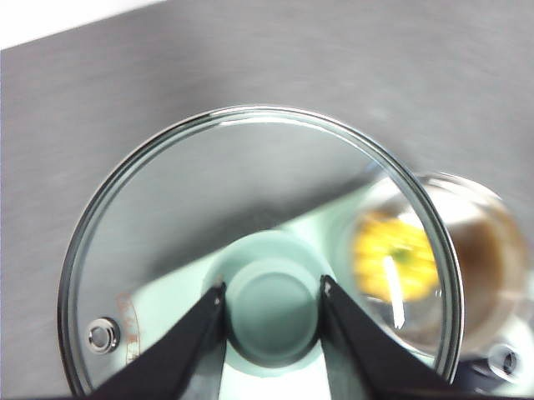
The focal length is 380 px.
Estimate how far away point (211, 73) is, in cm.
51.4
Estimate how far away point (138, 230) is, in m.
0.403
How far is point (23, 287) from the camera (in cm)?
41.2
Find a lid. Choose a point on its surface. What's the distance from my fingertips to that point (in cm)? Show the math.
Where the fingertips would meet: pixel (276, 291), depth ≈ 12.3 cm
Lid: pixel (244, 196), depth ≈ 43.1 cm
Forward = object depth - fingertip depth = 43.1 - 12.3 = 30.8 cm
Right of the fingertips ≈ -3.4 cm
Down from the fingertips ≈ -3.4 cm
Straight-line distance = √(forward² + right² + down²) = √(30.8² + (-3.4)² + (-3.4)²) = 31.2 cm
